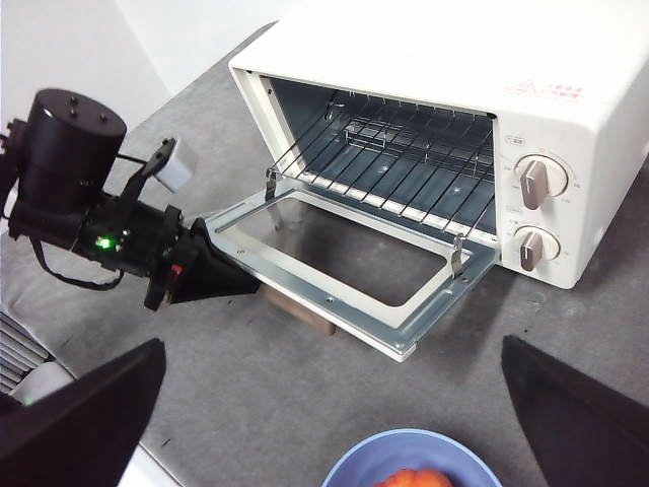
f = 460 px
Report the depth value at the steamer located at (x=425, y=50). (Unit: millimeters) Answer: 375
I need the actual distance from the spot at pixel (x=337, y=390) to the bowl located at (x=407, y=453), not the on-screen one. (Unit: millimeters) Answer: 98
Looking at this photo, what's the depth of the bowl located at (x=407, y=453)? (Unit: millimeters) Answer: 342
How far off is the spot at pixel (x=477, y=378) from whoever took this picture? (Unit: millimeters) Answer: 395
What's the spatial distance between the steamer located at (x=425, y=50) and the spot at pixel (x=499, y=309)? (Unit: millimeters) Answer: 241
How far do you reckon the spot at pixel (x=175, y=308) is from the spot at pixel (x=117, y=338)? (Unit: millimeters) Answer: 76
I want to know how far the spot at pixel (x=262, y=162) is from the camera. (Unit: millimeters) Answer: 691
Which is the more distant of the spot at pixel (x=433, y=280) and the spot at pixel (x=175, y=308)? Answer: spot at pixel (x=175, y=308)
